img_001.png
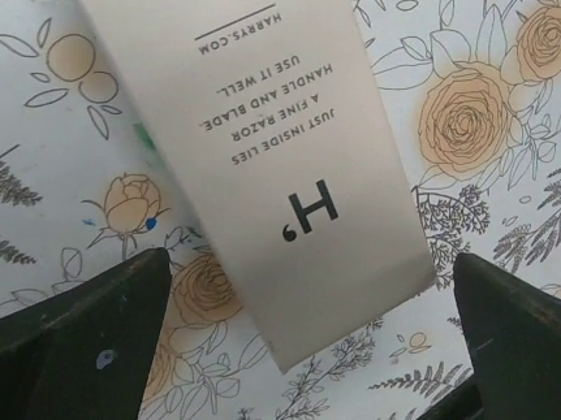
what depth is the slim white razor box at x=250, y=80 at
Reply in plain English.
I'd say 12 centimetres.
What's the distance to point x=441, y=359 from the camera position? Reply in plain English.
Depth: 22 centimetres.
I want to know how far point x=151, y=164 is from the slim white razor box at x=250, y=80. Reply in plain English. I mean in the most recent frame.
About 5 centimetres apart.
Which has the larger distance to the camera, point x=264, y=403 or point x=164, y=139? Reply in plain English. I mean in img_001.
Point x=264, y=403 is further away.
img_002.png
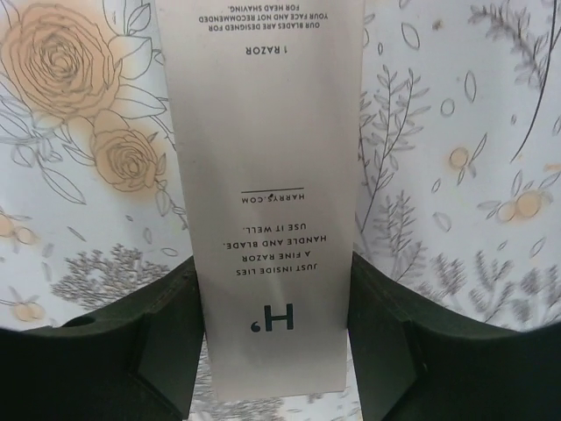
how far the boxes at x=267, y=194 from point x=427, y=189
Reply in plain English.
~8 centimetres
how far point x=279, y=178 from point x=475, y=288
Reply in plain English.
Just about 13 centimetres.
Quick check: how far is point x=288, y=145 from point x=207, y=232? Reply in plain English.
I'd say 4 centimetres.
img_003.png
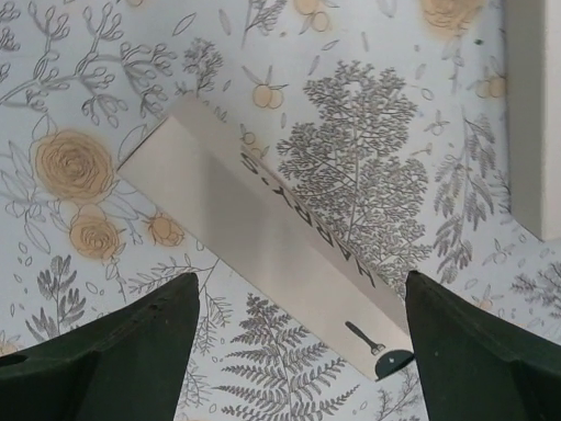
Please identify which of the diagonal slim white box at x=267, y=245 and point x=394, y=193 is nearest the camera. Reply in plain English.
The nearer one is the diagonal slim white box at x=267, y=245.
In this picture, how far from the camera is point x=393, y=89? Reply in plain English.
Depth: 22 centimetres.
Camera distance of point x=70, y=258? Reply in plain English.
25 centimetres.
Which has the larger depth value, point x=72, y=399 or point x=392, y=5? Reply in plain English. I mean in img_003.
The farther one is point x=392, y=5.
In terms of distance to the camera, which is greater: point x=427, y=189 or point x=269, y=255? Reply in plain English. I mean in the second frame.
Point x=427, y=189 is further away.
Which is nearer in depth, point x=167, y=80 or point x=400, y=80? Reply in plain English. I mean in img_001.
I'd say point x=167, y=80.
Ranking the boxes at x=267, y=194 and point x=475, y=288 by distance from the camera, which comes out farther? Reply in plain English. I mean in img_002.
The more distant is point x=475, y=288.
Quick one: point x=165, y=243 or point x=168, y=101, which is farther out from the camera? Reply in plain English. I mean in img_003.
It's point x=165, y=243.
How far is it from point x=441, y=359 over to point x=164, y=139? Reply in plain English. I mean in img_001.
My estimate is 16 centimetres.
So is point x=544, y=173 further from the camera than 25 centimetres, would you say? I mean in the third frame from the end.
No.
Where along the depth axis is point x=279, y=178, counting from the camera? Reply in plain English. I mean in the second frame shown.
Around 11 centimetres.
